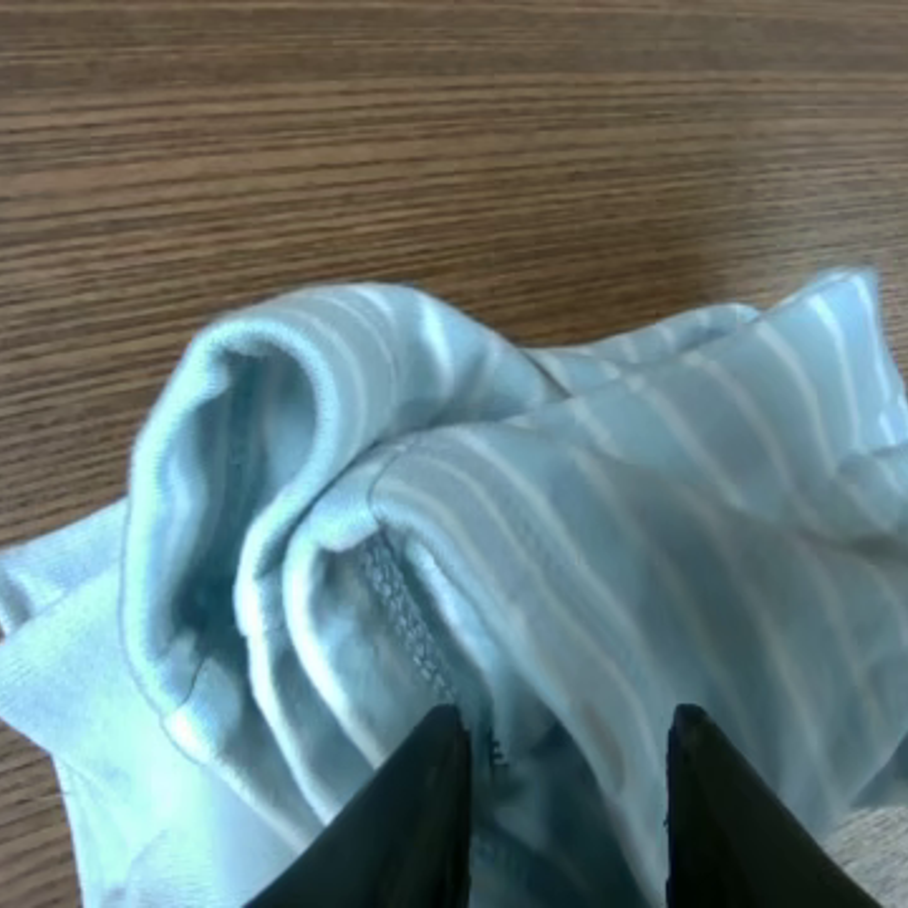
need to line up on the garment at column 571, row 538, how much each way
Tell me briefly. Jog 0.0 centimeters right and 1.4 centimeters up.
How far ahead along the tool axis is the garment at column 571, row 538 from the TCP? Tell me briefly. Around 2.4 centimeters forward.
